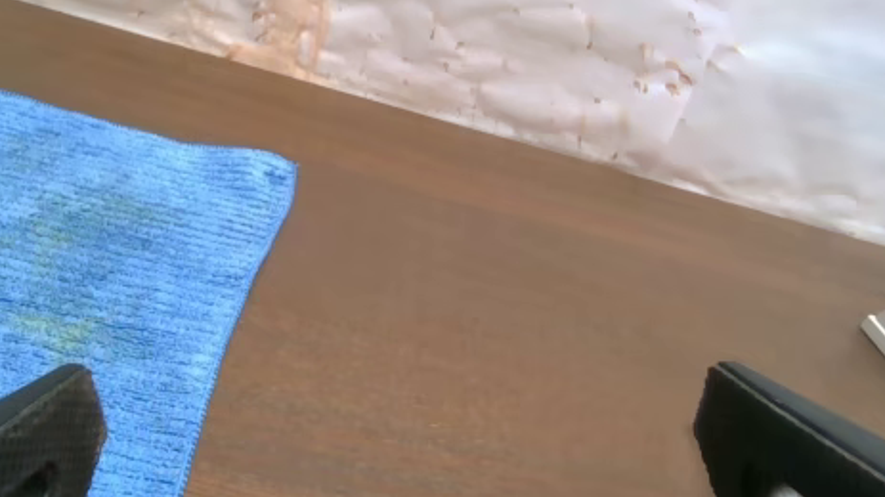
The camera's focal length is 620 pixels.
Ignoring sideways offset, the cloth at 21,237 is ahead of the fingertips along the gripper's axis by 20 centimetres.
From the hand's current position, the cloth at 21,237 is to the left.
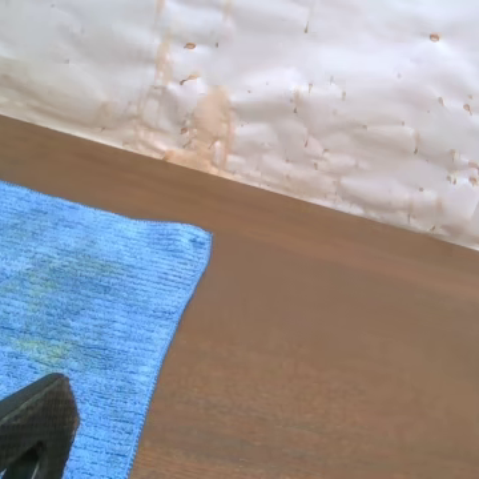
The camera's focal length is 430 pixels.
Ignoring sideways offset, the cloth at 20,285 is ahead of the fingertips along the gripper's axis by 20 centimetres.
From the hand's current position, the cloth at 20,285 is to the left.
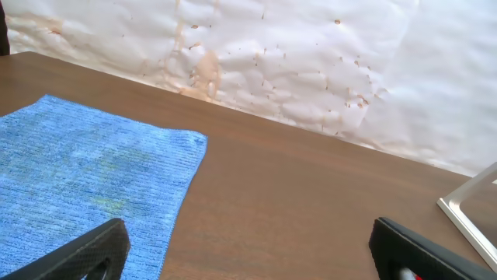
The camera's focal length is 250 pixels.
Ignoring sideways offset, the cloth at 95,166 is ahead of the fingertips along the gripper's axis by 20 centimetres.
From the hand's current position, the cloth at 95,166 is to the left.
